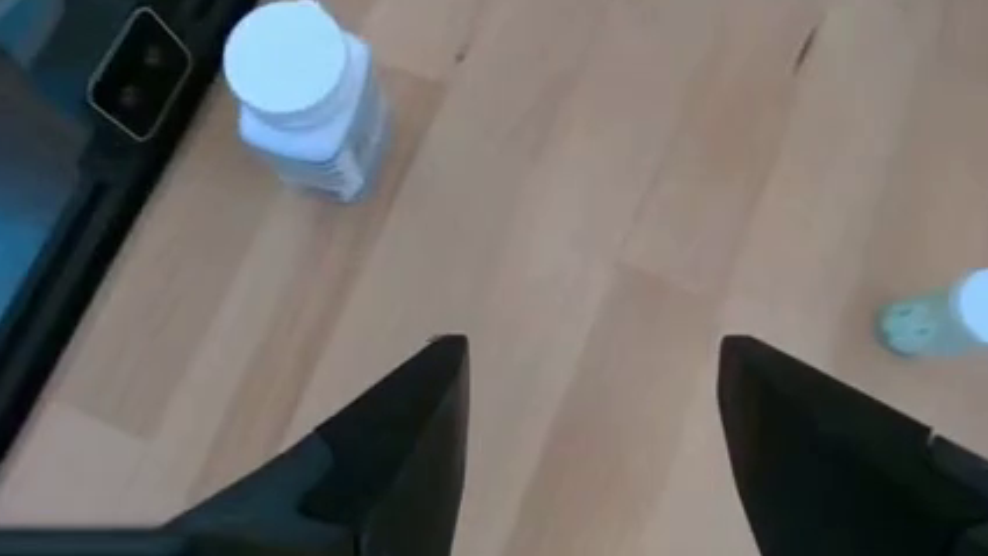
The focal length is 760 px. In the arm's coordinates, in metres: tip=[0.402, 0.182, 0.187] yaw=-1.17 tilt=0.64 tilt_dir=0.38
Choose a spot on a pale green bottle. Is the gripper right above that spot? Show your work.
Pale green bottle: pixel (951, 315)
Going straight down, the gripper lands at: (540, 418)
Offset right in the picture ≈ 0.137 m
Offset up in the picture ≈ 0.031 m
Picture right, in the arm's axes = (cos(yaw), sin(yaw)) = (cos(-1.17), sin(-1.17)) = (0.390, -0.921)
Picture up, in the arm's axes = (-sin(yaw), cos(yaw)) = (0.921, 0.390)
Move = offset right × picture right + offset up × picture up = 0.137 × (0.390, -0.921) + 0.031 × (0.921, 0.390) = (0.082, -0.114) m
Goal = tip + move = (0.402, 0.182) + (0.082, -0.114) = (0.484, 0.068) m
Distance to move = √(0.082² + (-0.114)²) = 0.140 m
Lined up (within 0.02 m)? 0.140 ≥ 0.02, so no
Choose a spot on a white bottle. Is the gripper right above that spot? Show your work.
White bottle: pixel (301, 96)
Going straight down, the gripper lands at: (540, 418)
Offset right in the picture ≈ -0.078 m
Offset up in the picture ≈ 0.095 m
Picture right, in the arm's axes = (cos(yaw), sin(yaw)) = (cos(-1.17), sin(-1.17)) = (0.390, -0.921)
Picture up, in the arm's axes = (-sin(yaw), cos(yaw)) = (0.921, 0.390)
Move = offset right × picture right + offset up × picture up = -0.078 × (0.390, -0.921) + 0.095 × (0.921, 0.390) = (0.057, 0.109) m
Goal = tip + move = (0.402, 0.182) + (0.057, 0.109) = (0.459, 0.291) m
Distance to move = √(0.057² + 0.109²) = 0.123 m
Lined up (within 0.02 m)? 0.123 ≥ 0.02, so no
